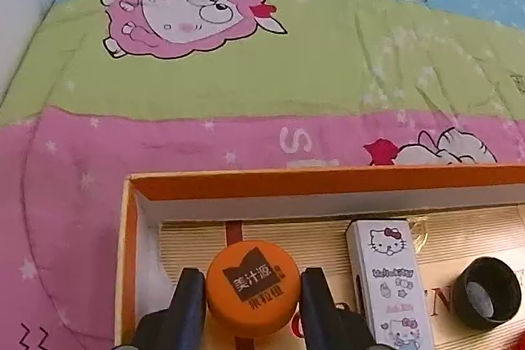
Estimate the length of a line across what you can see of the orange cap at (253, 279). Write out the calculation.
Physical span: about 3.1 cm
Opposite edges: (253, 240), (253, 337)
Span in the image = 337 - 240 = 97 px
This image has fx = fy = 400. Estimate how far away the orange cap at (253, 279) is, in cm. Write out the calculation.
Distance from the camera = focal length * physical span / span in the image = 400 * 3.1 / 97 = 12.8 cm
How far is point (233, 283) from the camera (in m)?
0.122
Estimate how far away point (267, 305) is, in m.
0.118
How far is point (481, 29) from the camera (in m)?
0.282
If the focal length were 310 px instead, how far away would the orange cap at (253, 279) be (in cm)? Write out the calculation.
Distance from the camera = focal length * physical span / span in the image = 310 * 3.1 / 97 = 9.9 cm
